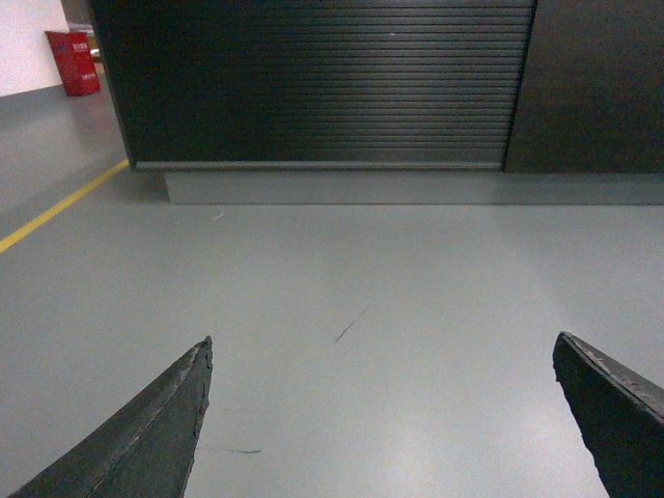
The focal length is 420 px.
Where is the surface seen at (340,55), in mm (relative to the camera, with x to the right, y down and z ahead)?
(0, -602, 1242)

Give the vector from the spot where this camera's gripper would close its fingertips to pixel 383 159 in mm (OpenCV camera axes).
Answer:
(131, -351, 1285)

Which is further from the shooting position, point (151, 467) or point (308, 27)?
point (308, 27)

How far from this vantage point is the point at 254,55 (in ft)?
4.133

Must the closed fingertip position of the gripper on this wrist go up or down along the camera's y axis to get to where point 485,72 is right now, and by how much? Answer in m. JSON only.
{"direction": "up", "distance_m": 0.575}

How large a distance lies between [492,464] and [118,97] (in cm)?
143.3

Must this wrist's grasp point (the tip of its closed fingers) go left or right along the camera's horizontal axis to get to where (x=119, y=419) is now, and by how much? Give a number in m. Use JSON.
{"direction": "left", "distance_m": 0.049}

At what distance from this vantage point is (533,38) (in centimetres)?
118.5

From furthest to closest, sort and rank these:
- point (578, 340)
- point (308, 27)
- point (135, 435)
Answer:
point (308, 27) > point (578, 340) > point (135, 435)

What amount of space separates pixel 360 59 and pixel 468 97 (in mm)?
344

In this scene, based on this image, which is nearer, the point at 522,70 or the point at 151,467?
the point at 151,467

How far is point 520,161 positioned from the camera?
1.356 m

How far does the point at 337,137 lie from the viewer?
1.361 metres

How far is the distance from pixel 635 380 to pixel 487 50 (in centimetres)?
134.2

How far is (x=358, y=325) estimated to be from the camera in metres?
0.973

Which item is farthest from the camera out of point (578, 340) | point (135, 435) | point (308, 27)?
point (308, 27)

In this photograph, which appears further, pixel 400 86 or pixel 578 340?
pixel 400 86

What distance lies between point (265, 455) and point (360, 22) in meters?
1.132

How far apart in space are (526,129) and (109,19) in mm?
1294

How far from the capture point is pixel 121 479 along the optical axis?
0.214ft

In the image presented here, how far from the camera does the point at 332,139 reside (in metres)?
1.366

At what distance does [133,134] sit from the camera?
1.406m

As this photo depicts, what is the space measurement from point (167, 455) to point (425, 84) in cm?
134.7

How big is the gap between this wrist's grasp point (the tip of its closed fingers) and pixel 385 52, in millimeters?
1299

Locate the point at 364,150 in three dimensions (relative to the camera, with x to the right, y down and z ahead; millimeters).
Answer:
(78, -353, 1377)

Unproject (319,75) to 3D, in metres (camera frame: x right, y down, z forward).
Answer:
(-0.066, -0.557, 1.273)

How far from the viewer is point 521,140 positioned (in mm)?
1323
